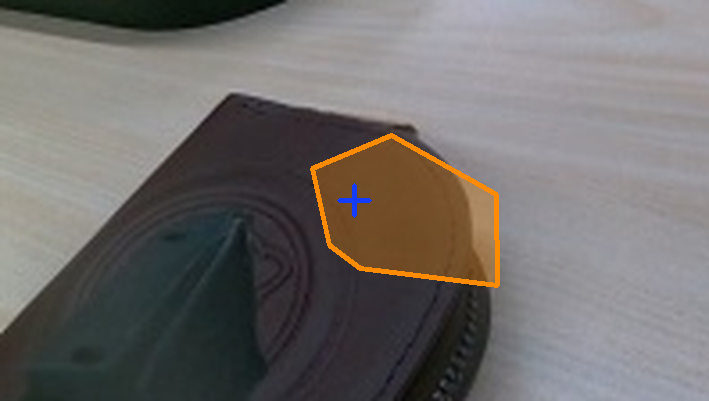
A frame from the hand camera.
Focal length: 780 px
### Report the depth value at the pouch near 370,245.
149 mm

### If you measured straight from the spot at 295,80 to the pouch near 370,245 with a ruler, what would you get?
89 mm

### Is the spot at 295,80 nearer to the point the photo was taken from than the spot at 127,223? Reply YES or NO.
NO

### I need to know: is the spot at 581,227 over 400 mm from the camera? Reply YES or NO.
NO

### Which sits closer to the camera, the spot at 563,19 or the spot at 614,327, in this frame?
the spot at 614,327

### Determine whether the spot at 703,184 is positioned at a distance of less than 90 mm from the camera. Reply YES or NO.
NO

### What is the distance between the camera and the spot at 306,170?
166 mm

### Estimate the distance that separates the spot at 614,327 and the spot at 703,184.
40 mm

